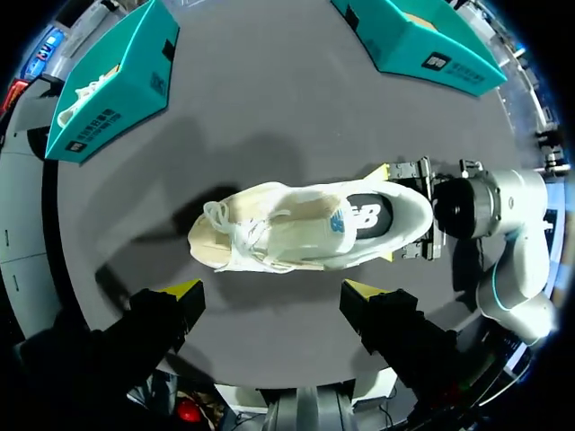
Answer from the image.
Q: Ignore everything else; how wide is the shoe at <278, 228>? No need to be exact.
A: About 83 millimetres.
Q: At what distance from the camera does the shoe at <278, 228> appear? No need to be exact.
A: About 192 millimetres.
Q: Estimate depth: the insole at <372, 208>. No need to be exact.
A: About 219 millimetres.
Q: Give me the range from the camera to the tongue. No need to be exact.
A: About 178 millimetres.
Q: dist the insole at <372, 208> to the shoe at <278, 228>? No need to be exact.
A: About 122 millimetres.
